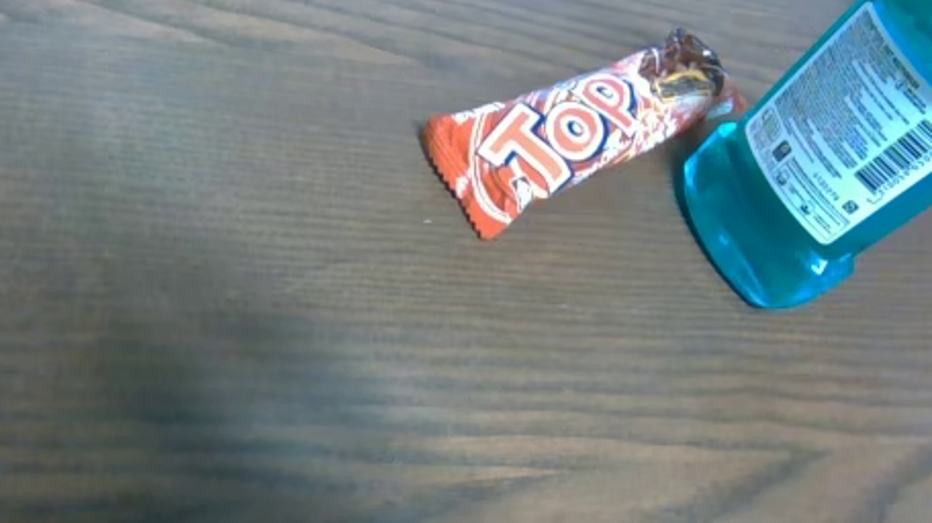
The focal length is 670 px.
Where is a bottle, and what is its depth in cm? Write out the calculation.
Location: (841, 146)
Opposite edges: (812, 48), (929, 205)
Size in pixels = sqrt((929 - 812)**2 + (205 - 48)**2) = 196 px
Actual size ~ 6.6 cm
Depth = focal length * actual size / size in pixels = 670 * 6.6 / 196 = 22.6 cm
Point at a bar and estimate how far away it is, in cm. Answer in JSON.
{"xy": [575, 141], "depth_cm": 26.1}
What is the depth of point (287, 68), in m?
0.26
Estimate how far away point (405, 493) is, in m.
0.20
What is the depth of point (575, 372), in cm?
23.3
